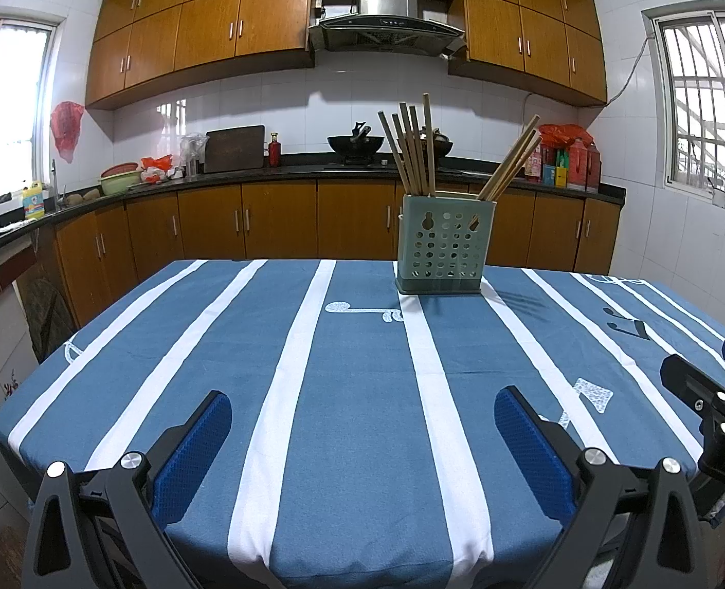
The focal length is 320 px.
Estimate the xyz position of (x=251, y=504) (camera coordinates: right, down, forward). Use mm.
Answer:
(-70, 131, 158)

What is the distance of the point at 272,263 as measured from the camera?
22.36 inches

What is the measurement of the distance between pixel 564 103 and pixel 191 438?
2.796 m

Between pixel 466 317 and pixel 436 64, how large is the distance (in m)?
2.087

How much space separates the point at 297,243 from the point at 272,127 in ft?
3.015

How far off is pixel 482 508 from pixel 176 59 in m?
2.260

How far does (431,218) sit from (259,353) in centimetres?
27.7

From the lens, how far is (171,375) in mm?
267

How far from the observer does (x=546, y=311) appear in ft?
1.376

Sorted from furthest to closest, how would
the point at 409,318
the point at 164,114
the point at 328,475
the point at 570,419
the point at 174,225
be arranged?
1. the point at 164,114
2. the point at 174,225
3. the point at 409,318
4. the point at 570,419
5. the point at 328,475

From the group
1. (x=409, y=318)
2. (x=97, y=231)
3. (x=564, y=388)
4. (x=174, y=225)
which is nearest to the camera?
(x=564, y=388)

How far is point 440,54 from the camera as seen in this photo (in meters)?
1.655

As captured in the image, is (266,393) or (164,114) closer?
(266,393)

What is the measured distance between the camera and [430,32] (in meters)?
1.280

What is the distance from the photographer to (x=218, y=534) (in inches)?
5.24

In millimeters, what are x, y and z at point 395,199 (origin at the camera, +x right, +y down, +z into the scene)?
(164, -470, 1519)

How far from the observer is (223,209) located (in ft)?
4.853

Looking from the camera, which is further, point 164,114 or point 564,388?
point 164,114

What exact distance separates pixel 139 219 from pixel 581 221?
103.29 inches

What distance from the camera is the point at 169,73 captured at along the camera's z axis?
1.307 m

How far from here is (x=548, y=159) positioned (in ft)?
6.066

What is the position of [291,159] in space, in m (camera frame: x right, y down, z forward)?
(-0.468, -0.893, 1.922)

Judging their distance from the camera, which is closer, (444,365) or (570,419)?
(570,419)
